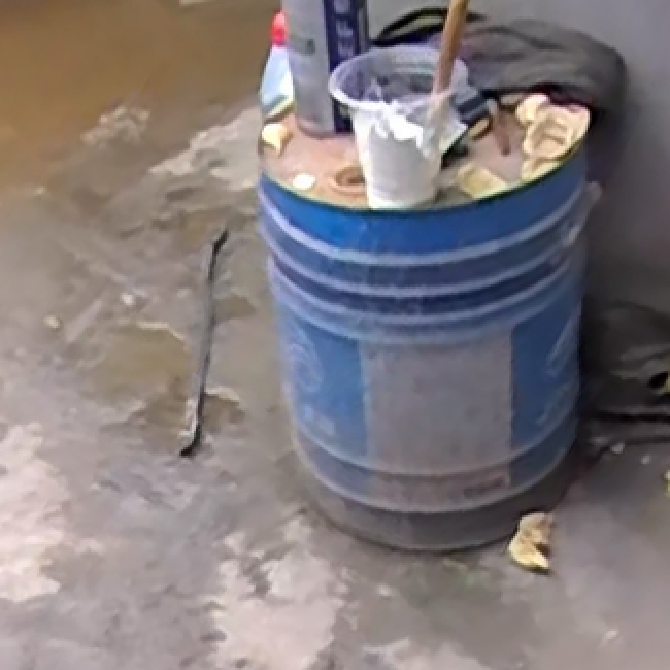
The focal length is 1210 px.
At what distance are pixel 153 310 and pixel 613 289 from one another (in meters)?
0.54

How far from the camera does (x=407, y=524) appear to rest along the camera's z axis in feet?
3.60

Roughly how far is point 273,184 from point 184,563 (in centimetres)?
34.8

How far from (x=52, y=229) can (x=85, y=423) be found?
0.39 m

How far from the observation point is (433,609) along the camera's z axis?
104.4cm

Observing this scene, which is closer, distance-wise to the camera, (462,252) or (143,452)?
(462,252)

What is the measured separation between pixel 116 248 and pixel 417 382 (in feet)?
2.37

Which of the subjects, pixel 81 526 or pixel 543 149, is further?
pixel 81 526

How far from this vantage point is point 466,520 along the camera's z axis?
1.10 metres

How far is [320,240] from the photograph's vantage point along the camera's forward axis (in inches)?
37.47

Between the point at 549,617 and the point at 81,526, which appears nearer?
the point at 549,617

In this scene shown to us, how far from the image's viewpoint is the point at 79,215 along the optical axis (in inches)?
65.57

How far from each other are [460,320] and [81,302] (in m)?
0.74

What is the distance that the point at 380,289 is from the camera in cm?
93.9

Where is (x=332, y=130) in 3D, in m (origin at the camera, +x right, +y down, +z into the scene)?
(-0.003, -0.164, 1.004)

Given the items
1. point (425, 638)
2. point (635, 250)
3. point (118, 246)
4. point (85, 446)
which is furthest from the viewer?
point (118, 246)

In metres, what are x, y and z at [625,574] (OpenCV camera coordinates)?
(0.255, 0.211, 1.081)

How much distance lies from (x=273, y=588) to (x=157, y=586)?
0.10 m

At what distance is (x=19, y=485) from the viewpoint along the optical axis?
1.22 metres

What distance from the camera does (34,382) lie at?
1349 millimetres

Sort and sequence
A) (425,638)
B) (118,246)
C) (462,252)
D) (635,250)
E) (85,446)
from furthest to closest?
(118,246)
(85,446)
(635,250)
(425,638)
(462,252)

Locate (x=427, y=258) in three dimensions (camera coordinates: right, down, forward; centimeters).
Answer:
(6.8, -5.6, 92.0)

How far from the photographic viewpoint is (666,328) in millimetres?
1211
